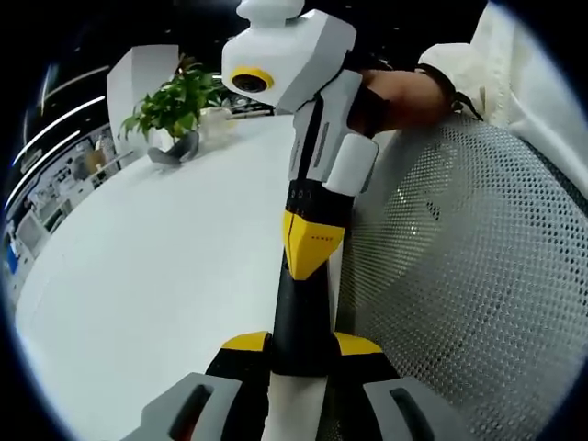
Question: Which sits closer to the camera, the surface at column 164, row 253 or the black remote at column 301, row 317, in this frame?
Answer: the black remote at column 301, row 317

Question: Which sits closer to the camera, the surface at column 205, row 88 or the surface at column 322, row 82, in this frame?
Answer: the surface at column 322, row 82

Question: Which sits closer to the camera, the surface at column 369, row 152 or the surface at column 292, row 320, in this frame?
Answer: the surface at column 369, row 152

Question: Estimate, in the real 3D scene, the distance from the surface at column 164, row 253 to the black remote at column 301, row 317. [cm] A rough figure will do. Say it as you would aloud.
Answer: nineteen centimetres

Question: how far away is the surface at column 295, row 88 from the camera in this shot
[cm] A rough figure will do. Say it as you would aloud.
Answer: nine centimetres

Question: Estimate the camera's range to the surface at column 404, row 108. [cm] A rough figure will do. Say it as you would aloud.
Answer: ten centimetres

